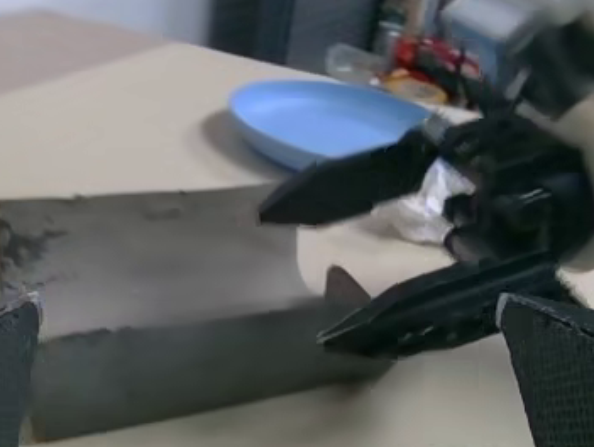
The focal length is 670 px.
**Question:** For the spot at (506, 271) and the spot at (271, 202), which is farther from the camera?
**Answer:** spot at (271, 202)

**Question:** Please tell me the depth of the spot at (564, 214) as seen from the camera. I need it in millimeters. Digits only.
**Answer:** 246

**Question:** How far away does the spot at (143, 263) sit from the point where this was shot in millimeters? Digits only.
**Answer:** 315

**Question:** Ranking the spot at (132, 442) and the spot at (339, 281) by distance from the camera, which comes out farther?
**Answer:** spot at (339, 281)

